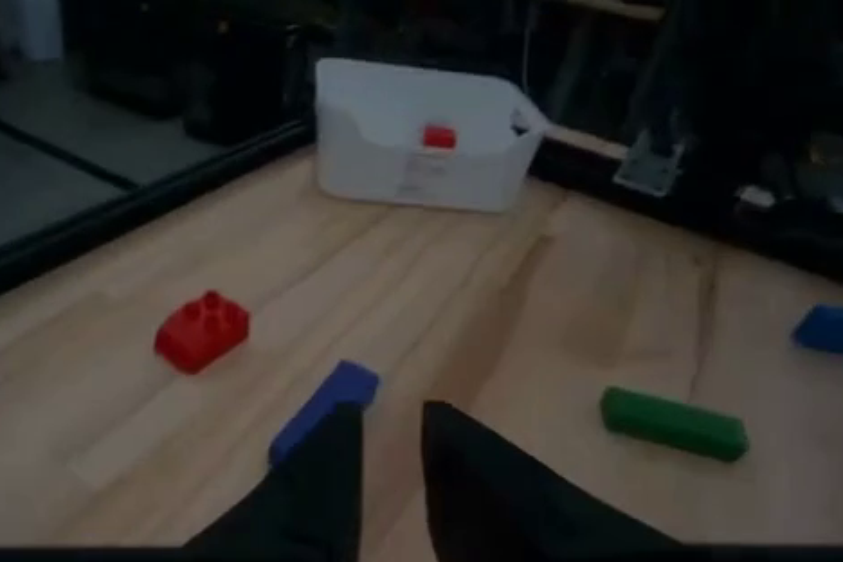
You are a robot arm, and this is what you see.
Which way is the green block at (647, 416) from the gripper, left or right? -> right
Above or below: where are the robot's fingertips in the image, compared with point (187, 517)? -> Above.
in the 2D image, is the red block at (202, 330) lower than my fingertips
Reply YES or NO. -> NO.
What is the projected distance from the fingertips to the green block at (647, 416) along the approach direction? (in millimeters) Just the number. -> 194
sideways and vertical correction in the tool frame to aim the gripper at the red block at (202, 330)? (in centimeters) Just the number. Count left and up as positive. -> +8.9, -5.8
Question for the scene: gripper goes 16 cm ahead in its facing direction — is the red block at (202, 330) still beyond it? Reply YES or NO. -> YES.
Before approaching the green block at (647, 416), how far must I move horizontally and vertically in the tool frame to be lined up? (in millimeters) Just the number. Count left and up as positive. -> -162, -102
